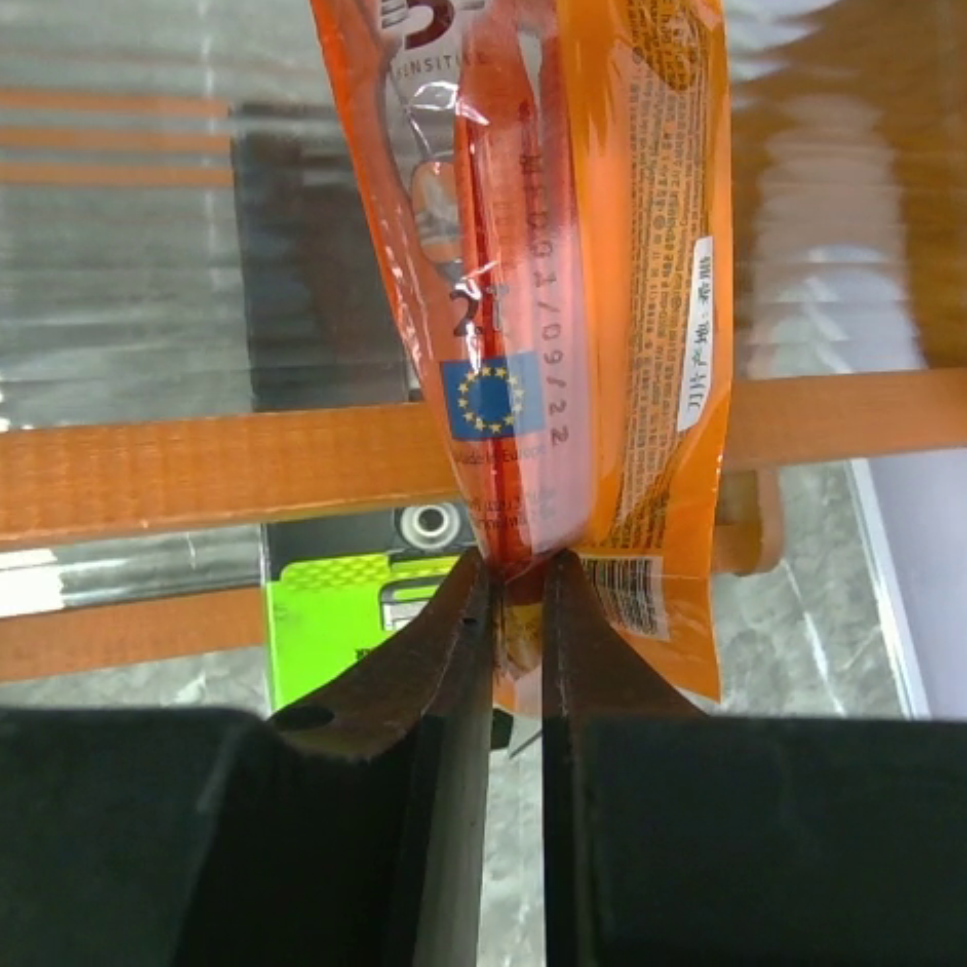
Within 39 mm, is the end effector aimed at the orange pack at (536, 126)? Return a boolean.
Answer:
False
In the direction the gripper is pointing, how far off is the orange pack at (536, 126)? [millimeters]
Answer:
21 mm.
